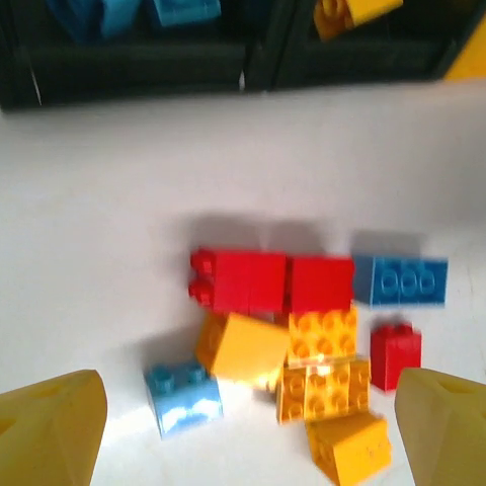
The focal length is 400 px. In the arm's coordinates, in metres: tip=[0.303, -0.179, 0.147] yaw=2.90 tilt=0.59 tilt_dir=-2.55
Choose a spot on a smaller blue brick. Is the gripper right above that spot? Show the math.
Smaller blue brick: pixel (185, 397)
Going straight down, the gripper lands at: (150, 303)
Gap right in the picture ≈ 0.010 m
Gap up in the picture ≈ -0.042 m
Picture right, in the arm's axes = (cos(yaw), sin(yaw)) = (cos(2.90), sin(2.90)) = (-0.971, 0.239)
Picture up, in the arm's axes = (-sin(yaw), cos(yaw)) = (-0.239, -0.971)
Move = gap right · picture right + gap up · picture up = 0.010 · (-0.971, 0.239) + (-0.042) · (-0.239, -0.971) = (0.000, 0.043) m
Goal = tip + move = (0.303, -0.179) + (0.000, 0.043) = (0.303, -0.136) m
Distance to move = √(0.000² + 0.043²) = 0.043 m
Lined up (within 0.02 m)? 0.043 ≥ 0.02, so no
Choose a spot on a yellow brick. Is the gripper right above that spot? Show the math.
Yellow brick: pixel (349, 446)
Going straight down, the gripper lands at: (150, 303)
Gap right in the picture ≈ 0.107 m
Gap up in the picture ≈ -0.089 m
Picture right, in the arm's axes = (cos(yaw), sin(yaw)) = (cos(2.90), sin(2.90)) = (-0.971, 0.239)
Picture up, in the arm's axes = (-sin(yaw), cos(yaw)) = (-0.239, -0.971)
Move = gap right · picture right + gap up · picture up = 0.107 · (-0.971, 0.239) + (-0.089) · (-0.239, -0.971) = (-0.083, 0.112) m
Goal = tip + move = (0.303, -0.179) + (-0.083, 0.112) = (0.220, -0.067) m
Distance to move = √((-0.083)² + 0.112²) = 0.139 m
Lined up (within 0.02 m)? 0.139 ≥ 0.02, so no
